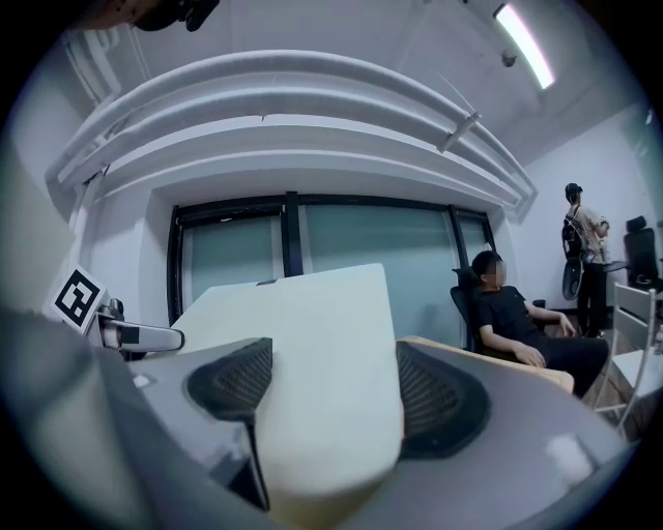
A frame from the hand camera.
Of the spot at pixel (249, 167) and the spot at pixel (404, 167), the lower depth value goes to the spot at pixel (249, 167).
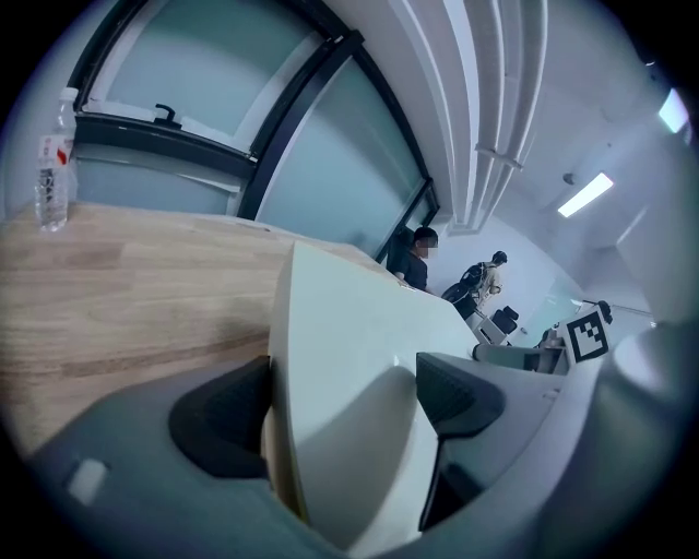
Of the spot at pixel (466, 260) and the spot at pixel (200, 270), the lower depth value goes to the spot at pixel (200, 270).
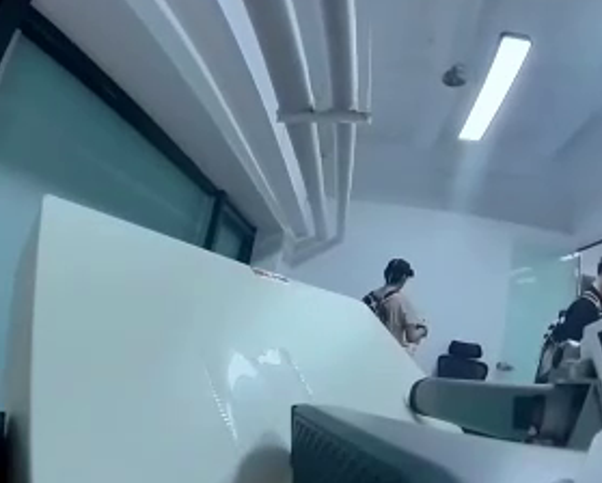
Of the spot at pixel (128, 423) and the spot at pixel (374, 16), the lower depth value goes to the spot at pixel (128, 423).
